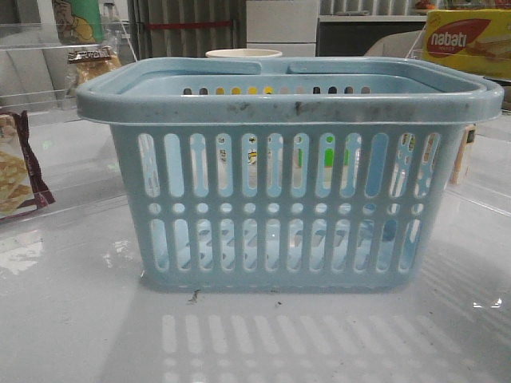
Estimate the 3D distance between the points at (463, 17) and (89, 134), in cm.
71.1
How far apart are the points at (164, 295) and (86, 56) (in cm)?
38.5
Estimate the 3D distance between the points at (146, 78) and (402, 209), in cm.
30.7
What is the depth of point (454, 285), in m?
0.366
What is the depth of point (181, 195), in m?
0.310
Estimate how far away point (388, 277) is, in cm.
34.6
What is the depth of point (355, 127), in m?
0.283
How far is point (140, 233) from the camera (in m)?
0.333
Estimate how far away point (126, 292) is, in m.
0.361
